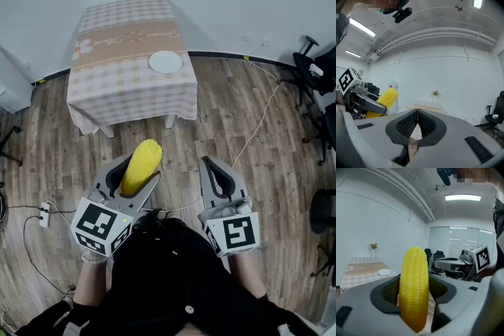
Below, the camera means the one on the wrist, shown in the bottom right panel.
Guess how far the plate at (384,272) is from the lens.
19.1 in
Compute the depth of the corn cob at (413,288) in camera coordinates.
2.8 in
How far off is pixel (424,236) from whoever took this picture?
104.8 in
